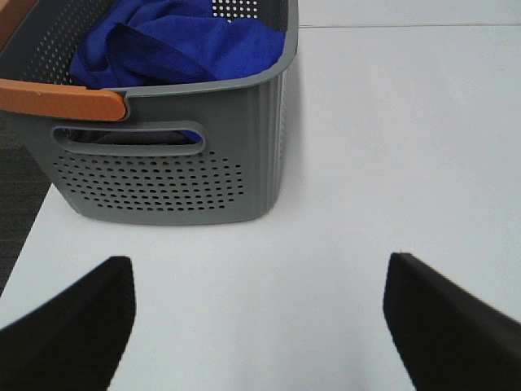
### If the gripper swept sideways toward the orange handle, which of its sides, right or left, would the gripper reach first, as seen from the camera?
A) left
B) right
B) right

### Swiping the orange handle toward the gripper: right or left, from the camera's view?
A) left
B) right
B) right

